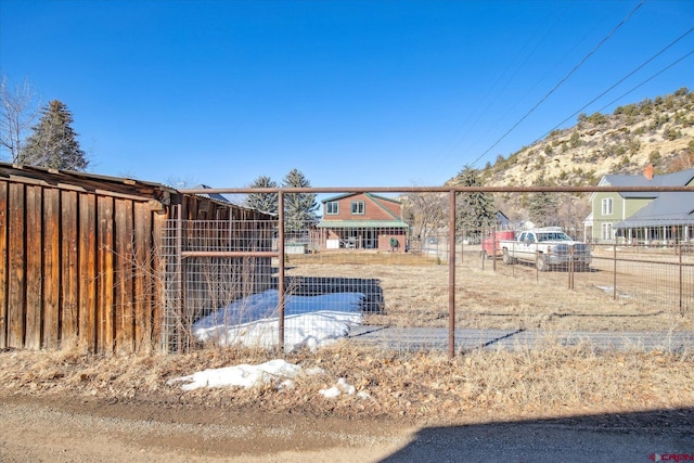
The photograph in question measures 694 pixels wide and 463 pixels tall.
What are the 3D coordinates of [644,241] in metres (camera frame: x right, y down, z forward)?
(5.60, 0.18, 6.99)

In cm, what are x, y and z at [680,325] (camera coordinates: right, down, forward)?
(597, 169, 665)

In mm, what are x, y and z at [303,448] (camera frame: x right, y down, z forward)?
(-358, 1766, 3025)

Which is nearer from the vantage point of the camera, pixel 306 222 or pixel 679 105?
pixel 306 222

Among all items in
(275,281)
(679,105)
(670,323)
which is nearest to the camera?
(670,323)

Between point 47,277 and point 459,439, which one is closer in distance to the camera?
point 459,439

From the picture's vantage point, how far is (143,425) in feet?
11.1

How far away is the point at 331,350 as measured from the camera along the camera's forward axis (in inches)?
204

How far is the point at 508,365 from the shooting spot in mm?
4500

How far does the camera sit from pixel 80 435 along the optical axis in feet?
10.6

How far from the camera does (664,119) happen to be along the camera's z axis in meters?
72.2

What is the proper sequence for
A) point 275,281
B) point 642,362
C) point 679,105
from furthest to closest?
point 679,105 → point 275,281 → point 642,362

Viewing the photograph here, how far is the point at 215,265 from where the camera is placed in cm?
650

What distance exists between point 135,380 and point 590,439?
4646mm

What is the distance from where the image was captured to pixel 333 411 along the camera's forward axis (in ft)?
11.9

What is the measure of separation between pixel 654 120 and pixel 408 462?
320 feet

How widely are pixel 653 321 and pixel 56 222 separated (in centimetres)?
1029

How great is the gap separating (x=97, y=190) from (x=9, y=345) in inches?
101

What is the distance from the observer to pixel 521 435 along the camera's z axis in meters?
3.16

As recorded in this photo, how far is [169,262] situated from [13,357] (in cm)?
234

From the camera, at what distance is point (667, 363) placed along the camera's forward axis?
468 cm

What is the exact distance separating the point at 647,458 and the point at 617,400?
39.1 inches

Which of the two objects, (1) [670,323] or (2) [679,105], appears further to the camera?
(2) [679,105]
